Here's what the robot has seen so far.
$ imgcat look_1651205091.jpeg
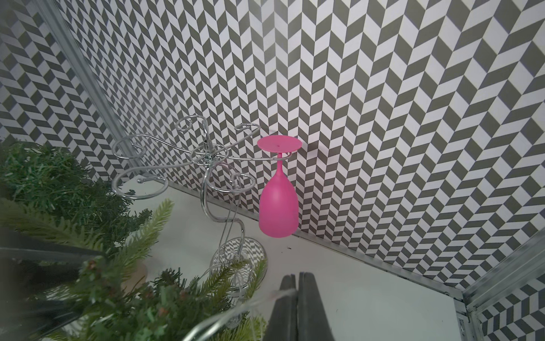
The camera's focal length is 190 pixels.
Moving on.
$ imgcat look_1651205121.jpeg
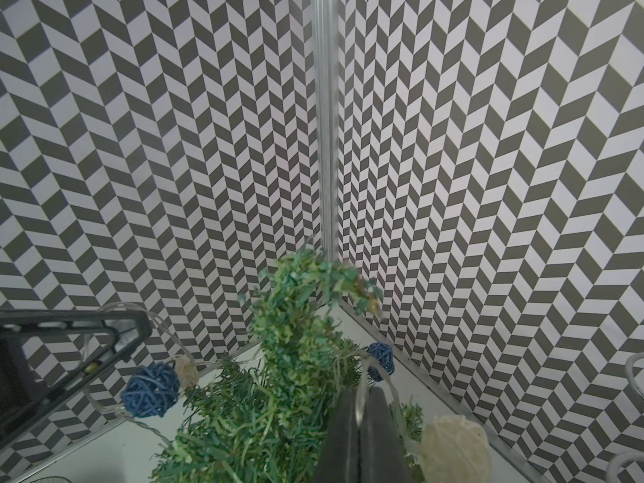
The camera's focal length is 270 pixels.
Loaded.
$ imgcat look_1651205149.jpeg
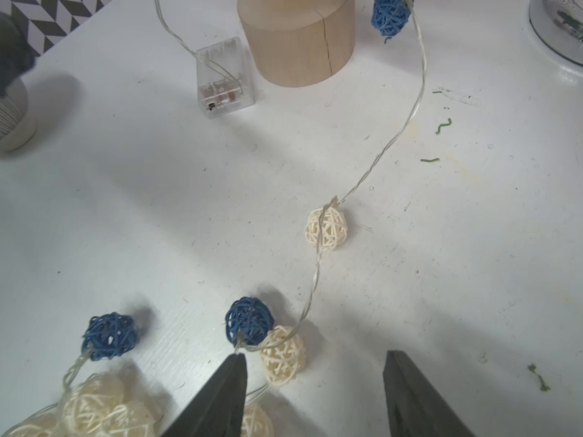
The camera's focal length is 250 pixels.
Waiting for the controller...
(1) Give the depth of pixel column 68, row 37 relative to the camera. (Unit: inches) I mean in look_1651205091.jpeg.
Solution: 21.8 inches.
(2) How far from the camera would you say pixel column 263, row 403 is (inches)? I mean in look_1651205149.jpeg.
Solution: 5.9 inches.
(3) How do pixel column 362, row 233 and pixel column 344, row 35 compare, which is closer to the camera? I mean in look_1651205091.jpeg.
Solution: Pixel column 344, row 35.
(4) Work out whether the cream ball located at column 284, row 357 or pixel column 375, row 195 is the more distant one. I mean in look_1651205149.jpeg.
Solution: Pixel column 375, row 195.
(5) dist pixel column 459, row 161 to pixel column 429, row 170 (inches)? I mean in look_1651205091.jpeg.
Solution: 1.7 inches.
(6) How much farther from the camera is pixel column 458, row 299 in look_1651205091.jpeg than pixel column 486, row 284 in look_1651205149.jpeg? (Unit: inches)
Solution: 11.9 inches.
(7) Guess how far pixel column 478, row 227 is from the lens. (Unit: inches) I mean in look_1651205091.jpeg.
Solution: 14.9 inches.
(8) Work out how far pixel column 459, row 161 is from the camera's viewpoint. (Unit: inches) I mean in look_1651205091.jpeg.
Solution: 13.0 inches.
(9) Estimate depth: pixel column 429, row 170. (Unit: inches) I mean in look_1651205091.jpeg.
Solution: 14.1 inches.
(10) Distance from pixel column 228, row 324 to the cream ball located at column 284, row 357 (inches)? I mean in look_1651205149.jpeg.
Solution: 1.6 inches.
